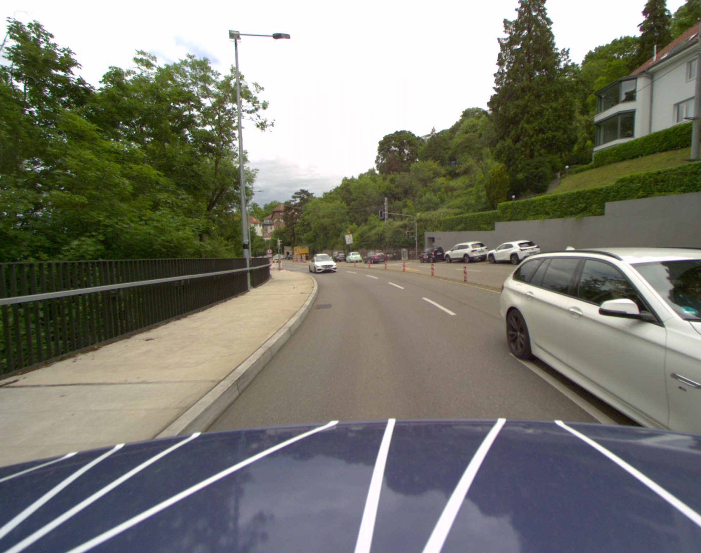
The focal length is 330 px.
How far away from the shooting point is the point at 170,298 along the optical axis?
768 centimetres

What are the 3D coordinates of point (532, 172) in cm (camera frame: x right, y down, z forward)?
(1815, -1024, 2953)

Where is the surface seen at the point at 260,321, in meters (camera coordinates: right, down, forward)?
(-2.01, 1.02, 7.96)

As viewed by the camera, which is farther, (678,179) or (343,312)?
(678,179)

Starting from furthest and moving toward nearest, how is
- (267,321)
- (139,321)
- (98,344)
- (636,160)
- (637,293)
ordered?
(636,160), (267,321), (139,321), (98,344), (637,293)

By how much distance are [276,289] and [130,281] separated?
862cm

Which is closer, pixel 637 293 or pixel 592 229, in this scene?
pixel 637 293

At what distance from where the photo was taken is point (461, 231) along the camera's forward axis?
3122cm

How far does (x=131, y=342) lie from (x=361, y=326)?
14.0 ft

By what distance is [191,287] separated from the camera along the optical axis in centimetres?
856

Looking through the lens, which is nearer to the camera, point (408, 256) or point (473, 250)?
point (473, 250)

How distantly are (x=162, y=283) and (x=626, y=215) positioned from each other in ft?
63.9

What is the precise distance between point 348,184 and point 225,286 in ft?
237

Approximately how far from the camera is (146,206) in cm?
1184

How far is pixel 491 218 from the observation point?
27373mm

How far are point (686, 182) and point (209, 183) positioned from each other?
69.4ft

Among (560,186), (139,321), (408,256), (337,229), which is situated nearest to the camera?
(139,321)

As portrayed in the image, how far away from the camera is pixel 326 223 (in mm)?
66454

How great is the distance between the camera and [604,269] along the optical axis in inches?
135

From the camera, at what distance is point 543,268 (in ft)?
12.6

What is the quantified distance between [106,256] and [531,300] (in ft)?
35.2

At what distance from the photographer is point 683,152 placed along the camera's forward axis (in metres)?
17.9

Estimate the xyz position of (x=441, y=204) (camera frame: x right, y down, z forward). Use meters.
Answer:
(13.18, -10.24, 44.63)
